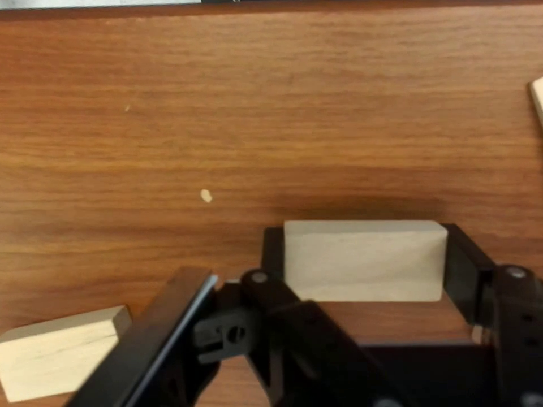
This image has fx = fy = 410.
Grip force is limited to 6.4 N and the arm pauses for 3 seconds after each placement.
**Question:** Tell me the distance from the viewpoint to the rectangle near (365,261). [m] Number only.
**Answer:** 0.155

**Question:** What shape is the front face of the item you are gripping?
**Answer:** Its front face is a rectangle.

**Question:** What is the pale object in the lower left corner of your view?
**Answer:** It looks like a small wooden block.

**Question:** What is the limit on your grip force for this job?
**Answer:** Your grip force is limited to 6.4 N.

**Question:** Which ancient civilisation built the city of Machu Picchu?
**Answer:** The Inca

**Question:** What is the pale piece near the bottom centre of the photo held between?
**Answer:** Your black gripper fingers

